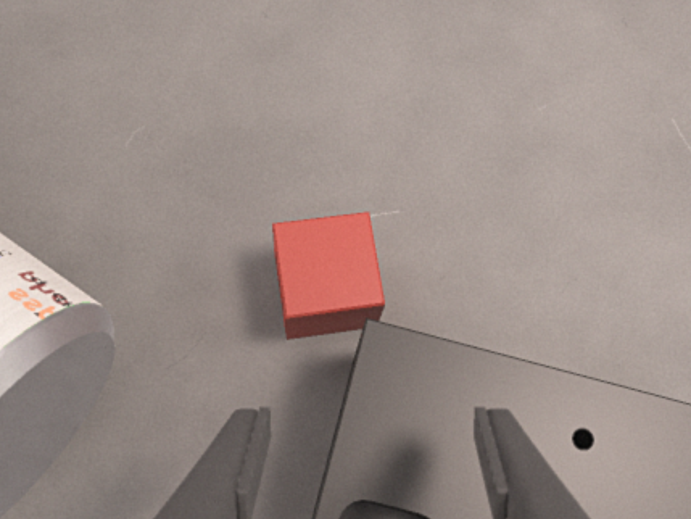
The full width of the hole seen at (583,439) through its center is 0.5 centimeters.
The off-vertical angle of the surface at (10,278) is 39°.
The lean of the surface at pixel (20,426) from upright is 0°.
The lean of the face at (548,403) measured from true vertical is 90°.
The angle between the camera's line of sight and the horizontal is 72°.
